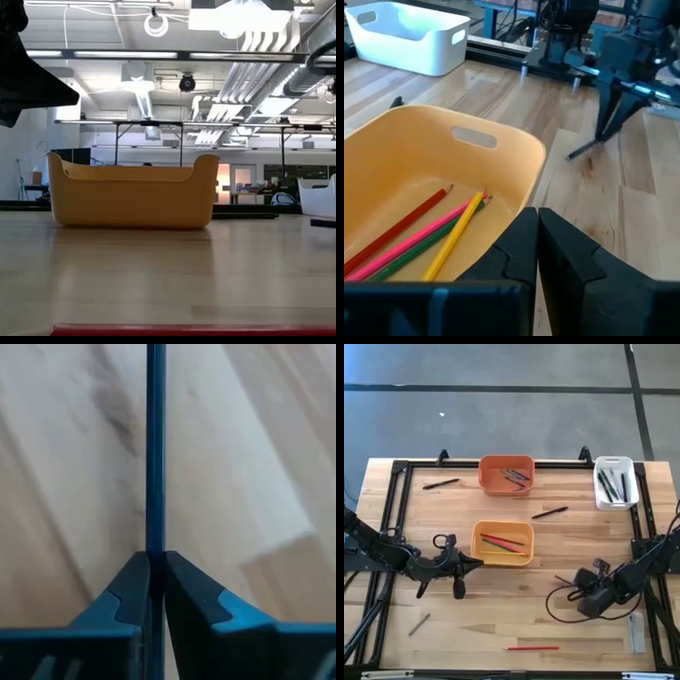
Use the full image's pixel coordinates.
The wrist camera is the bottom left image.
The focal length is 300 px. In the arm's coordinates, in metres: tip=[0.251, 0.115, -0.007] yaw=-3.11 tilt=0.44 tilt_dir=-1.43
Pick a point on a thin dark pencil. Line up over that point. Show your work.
Thin dark pencil: pixel (154, 447)
Going straight down, the gripper lands at: (158, 563)
Gap right in the picture ≈ -0.002 m
Gap up in the picture ≈ 0.043 m
Picture right, in the arm's axes = (cos(yaw), sin(yaw)) = (cos(-3.11), sin(-3.11)) = (-1.000, -0.032)
Picture up, in the arm's axes = (-sin(yaw), cos(yaw)) = (0.032, -1.000)
Move = gap right × picture right + gap up × picture up = -0.002 × (-1.000, -0.032) + 0.043 × (0.032, -1.000) = (0.003, -0.043) m
Goal = tip + move = (0.251, 0.115) + (0.003, -0.043) = (0.254, 0.072) m
Distance to move = √(0.003² + (-0.043)²) = 0.043 m
Lined up before the move (within 0.02 m)? 0.043 ≥ 0.02, so no
